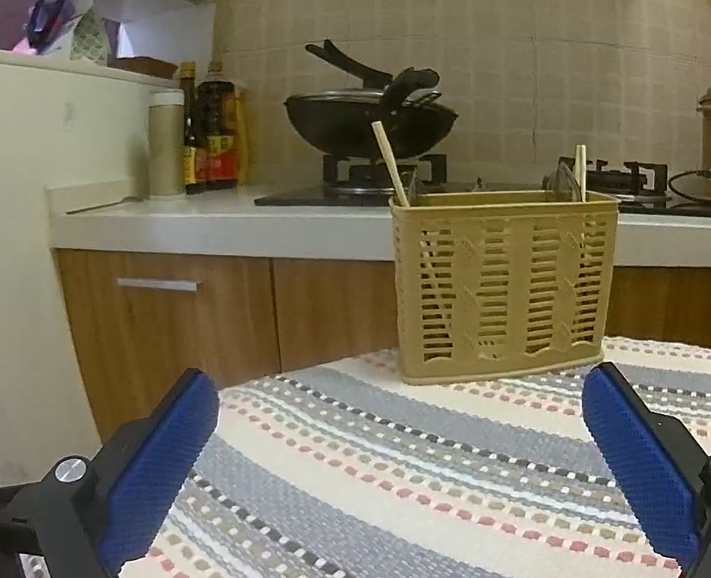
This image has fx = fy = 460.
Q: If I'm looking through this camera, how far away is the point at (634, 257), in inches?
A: about 18.1 inches
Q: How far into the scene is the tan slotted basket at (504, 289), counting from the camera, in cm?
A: about 34.6 centimeters
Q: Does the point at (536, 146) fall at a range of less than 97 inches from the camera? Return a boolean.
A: true
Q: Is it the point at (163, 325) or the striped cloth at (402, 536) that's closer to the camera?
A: the striped cloth at (402, 536)
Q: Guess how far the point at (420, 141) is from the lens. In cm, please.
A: about 75.0 centimeters
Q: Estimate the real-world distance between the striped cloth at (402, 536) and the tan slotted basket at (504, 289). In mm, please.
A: about 205 millimeters
